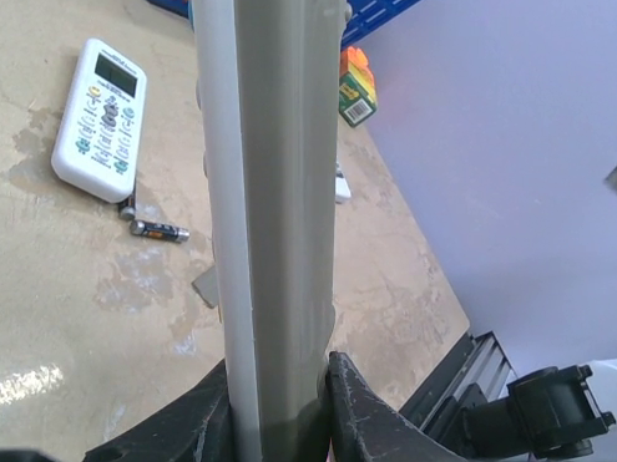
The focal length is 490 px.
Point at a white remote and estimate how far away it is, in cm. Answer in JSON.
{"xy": [97, 145], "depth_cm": 30.3}
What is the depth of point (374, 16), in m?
0.645
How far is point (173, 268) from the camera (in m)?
0.338
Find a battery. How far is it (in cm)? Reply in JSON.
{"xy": [166, 232], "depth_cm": 33.8}
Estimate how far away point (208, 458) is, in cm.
8.0
